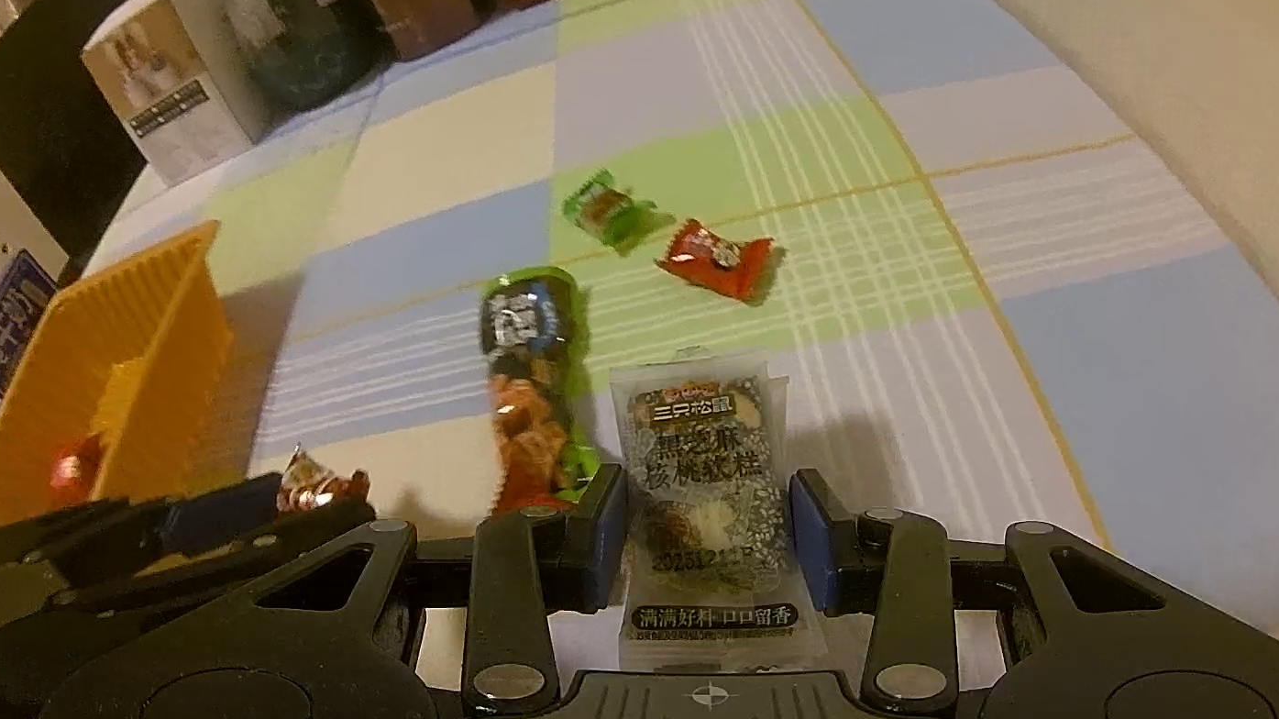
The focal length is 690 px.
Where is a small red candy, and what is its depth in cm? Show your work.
Position in the image: (712, 261)
Endpoints: (672, 240), (762, 272)
Apparent size = sqrt((762 - 672)**2 + (272 - 240)**2) = 96 px
True size ~ 3.9 cm
Distance from the camera = focal length * true size / apparent size = 690 * 3.9 / 96 = 28.0 cm
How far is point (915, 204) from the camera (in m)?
0.284
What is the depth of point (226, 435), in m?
0.296
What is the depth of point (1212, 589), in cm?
15.5
